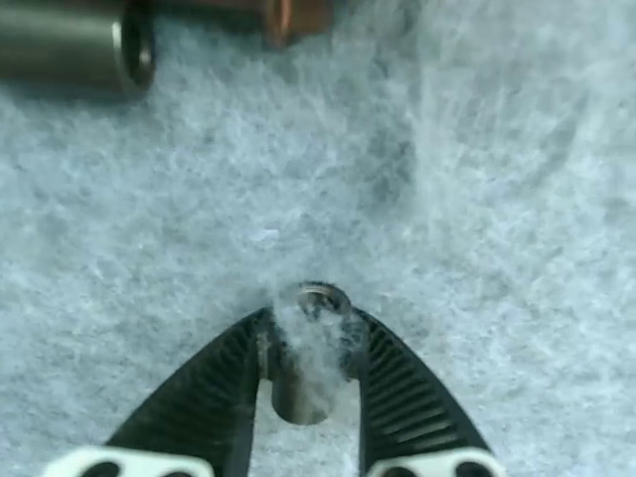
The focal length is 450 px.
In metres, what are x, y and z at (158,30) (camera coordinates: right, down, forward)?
(-0.034, -0.041, 0.088)

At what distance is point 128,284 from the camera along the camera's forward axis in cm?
11.5

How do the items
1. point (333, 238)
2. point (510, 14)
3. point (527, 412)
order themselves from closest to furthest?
point (510, 14) < point (333, 238) < point (527, 412)

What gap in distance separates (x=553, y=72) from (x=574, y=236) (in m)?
0.036

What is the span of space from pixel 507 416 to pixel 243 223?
9.3cm

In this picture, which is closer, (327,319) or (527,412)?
(327,319)

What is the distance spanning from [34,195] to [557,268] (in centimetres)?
12.3

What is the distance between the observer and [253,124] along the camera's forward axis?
9.5 centimetres

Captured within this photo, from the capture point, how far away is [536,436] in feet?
0.439

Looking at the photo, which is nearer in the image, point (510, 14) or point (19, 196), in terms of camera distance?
point (510, 14)

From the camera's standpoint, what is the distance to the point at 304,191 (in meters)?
0.100

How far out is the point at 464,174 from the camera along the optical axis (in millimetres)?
96

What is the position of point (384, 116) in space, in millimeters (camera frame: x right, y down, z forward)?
(11, -25, 92)

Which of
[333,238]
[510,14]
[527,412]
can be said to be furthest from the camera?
[527,412]

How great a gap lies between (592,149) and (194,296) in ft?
0.322

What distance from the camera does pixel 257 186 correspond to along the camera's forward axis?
0.330ft

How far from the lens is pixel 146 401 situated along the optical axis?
0.087 m

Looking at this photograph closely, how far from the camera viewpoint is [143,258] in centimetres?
11.1

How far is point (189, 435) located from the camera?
0.081 m

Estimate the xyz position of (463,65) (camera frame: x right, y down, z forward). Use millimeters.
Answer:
(26, -34, 88)

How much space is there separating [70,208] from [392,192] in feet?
0.248

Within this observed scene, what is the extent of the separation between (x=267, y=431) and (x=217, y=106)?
0.329 feet

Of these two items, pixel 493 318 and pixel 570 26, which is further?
pixel 493 318
